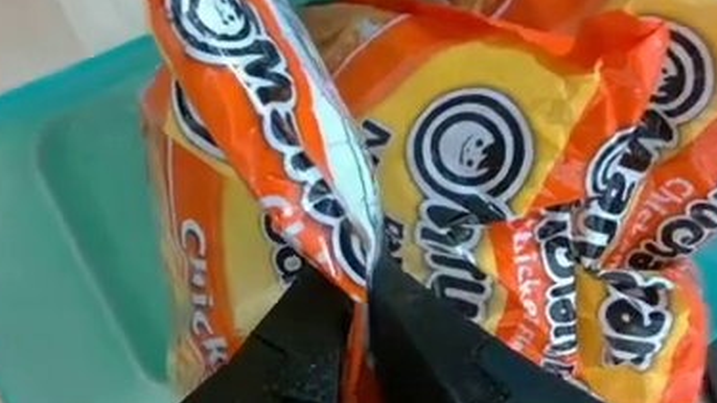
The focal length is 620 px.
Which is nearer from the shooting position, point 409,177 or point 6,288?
point 409,177

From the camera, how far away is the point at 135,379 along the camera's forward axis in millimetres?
221

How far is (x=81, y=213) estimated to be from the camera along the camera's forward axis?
0.203 m

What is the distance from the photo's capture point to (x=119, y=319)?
214mm

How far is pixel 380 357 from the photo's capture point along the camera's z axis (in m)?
0.086

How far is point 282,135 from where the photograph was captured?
0.087 meters

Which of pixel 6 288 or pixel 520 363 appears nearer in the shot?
pixel 520 363

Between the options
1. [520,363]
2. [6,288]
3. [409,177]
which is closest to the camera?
[520,363]

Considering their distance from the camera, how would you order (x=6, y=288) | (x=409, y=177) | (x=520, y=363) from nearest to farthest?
(x=520, y=363)
(x=409, y=177)
(x=6, y=288)

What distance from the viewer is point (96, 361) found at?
217mm

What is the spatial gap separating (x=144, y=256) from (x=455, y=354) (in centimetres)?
16.2

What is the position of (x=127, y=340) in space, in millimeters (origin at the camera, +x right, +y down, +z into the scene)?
(-82, 49, 217)

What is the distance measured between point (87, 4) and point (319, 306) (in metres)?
0.149

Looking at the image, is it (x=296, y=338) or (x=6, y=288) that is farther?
(x=6, y=288)

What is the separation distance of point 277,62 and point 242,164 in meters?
0.016

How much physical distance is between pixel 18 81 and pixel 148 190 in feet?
0.175

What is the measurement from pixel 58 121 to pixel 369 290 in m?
0.148

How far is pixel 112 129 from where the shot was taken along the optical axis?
198 mm

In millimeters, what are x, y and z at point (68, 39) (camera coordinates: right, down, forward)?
(-92, -51, 188)

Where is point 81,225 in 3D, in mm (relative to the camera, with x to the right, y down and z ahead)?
(-94, 8, 204)

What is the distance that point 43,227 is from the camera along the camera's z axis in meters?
0.202

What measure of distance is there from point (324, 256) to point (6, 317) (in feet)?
0.563

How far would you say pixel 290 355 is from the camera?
71mm
